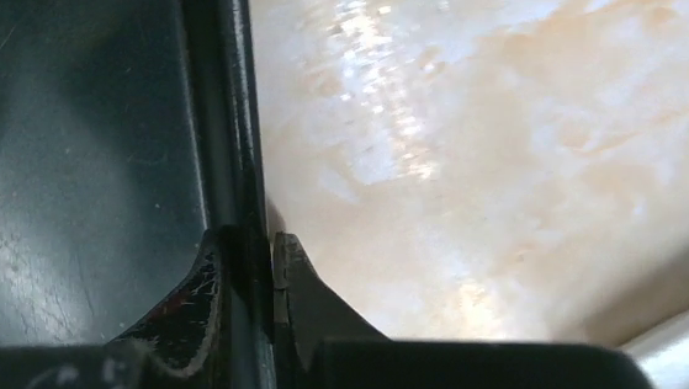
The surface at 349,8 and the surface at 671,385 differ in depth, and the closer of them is the surface at 349,8.
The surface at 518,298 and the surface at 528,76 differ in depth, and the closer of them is the surface at 528,76.
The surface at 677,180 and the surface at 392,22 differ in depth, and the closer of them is the surface at 392,22.
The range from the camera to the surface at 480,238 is 0.168 m.
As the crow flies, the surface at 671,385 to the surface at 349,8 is 0.181 m.
